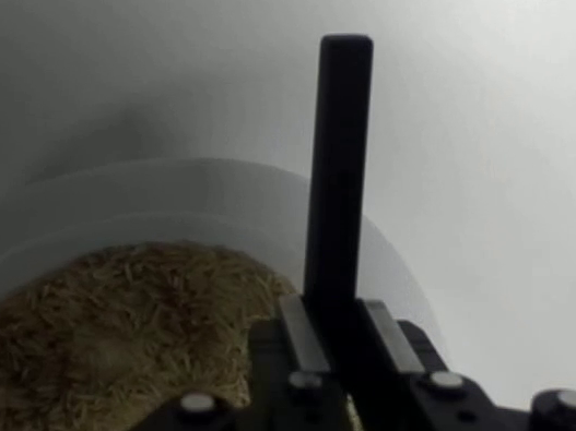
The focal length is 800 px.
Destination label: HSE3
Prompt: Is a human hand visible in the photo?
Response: No, there is no human hand visible in the photo.

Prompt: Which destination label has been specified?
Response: The specified destination label is HSE3.

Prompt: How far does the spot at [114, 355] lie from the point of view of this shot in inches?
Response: Approx. 11.4 inches

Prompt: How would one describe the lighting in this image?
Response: Dim and uneven, brighter on the right

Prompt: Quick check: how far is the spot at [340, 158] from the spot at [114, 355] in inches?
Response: Approx. 6.4 inches

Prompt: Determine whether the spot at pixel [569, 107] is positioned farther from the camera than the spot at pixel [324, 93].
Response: Yes

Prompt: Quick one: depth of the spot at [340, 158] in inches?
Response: Approx. 6.3 inches

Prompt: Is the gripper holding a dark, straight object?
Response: Yes, the gripper is holding a dark, straight object.

